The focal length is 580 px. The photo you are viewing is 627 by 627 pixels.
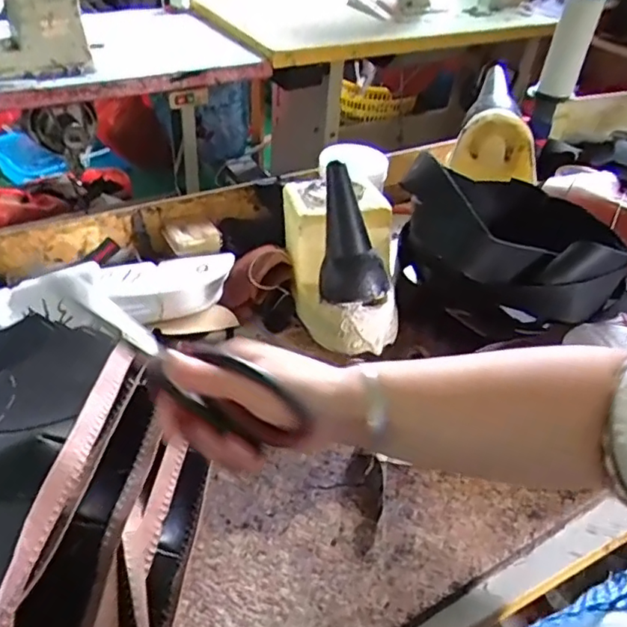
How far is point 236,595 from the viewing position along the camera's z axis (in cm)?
40.6

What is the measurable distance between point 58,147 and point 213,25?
0.698m

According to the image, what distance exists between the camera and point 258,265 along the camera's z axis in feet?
2.173

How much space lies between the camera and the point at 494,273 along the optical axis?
51.4 cm

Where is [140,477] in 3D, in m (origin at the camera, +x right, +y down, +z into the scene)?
(-0.115, 0.109, 0.384)

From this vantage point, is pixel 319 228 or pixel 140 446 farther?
pixel 319 228

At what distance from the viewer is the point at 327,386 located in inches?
13.78

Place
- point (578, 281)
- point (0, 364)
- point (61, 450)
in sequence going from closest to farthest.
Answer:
point (61, 450) < point (0, 364) < point (578, 281)

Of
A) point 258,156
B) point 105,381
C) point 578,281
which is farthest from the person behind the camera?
point 258,156

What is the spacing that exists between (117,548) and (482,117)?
0.552 meters

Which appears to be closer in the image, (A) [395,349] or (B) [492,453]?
(B) [492,453]

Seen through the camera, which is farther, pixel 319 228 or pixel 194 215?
pixel 194 215

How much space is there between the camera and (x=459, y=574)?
1.402ft

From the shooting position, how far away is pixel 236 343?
0.376m

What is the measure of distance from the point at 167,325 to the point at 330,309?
183mm

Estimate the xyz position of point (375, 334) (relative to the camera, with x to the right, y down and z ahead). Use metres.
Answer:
(0.060, 0.021, 0.569)

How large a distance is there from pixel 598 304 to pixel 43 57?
4.229ft

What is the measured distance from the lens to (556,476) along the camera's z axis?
1.216ft

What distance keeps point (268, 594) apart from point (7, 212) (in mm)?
1922

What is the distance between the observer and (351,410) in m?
0.356

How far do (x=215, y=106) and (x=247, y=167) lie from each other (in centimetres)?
25.6

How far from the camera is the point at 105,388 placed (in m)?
0.394

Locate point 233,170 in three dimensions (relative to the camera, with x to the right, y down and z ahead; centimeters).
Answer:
(-29.3, -52.2, 211.5)
